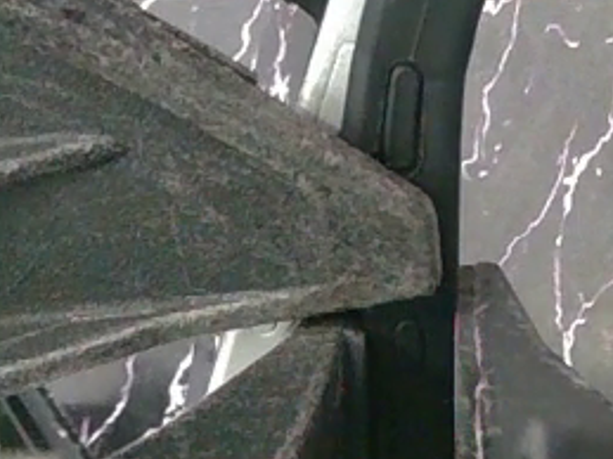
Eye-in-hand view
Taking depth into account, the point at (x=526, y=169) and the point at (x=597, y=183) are 2.6cm apart.
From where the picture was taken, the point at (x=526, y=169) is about 28.3cm away.
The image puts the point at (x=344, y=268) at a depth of 11.0cm.
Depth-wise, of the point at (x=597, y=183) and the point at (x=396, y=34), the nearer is the point at (x=396, y=34).
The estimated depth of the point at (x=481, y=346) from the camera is 10.5cm.
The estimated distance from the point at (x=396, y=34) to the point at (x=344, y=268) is 2.5cm.
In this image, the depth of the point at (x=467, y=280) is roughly 13.3cm.
